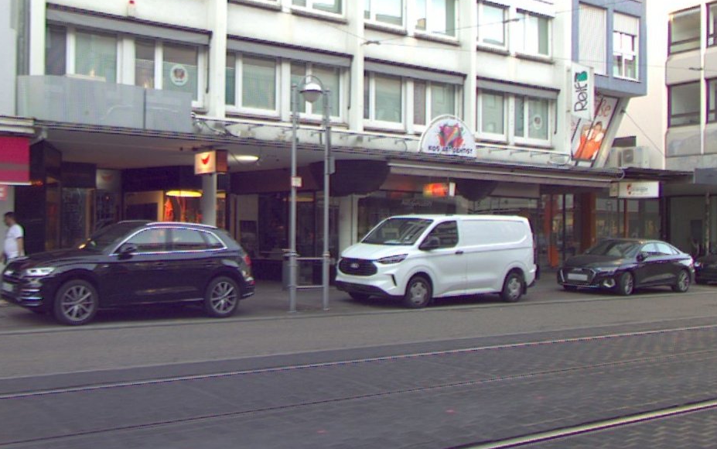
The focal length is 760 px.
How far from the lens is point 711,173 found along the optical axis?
30.3 meters

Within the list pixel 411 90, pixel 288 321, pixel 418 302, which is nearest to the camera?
pixel 288 321

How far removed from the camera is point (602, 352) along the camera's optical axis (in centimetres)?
956

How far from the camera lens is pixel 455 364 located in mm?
8258

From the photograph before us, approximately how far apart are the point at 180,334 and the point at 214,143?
7.94 metres

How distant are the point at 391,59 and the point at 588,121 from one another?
10.9m

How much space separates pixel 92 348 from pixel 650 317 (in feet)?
30.0

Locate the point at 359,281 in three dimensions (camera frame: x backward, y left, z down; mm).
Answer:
(-16813, 33, 1180)

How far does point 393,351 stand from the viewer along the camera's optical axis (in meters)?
9.00

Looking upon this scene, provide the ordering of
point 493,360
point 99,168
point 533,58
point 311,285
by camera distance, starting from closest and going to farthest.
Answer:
point 493,360
point 311,285
point 99,168
point 533,58

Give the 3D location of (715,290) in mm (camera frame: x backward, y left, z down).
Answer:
(-21816, -8994, 1633)

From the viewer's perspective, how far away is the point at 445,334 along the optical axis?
10.6m

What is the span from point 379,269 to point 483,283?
9.99ft

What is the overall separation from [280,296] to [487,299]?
4710 mm

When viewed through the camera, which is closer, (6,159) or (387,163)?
(6,159)

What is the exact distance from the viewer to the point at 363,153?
67.1 feet

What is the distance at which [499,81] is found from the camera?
25442 mm

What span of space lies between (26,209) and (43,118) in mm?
2277

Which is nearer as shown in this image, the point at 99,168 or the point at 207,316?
the point at 207,316

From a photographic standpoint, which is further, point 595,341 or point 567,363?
point 595,341

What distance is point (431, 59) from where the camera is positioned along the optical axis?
23597 mm

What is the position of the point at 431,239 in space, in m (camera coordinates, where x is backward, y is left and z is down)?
(-16.99, -1.50, 0.31)

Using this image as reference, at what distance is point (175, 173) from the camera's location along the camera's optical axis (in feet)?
68.2
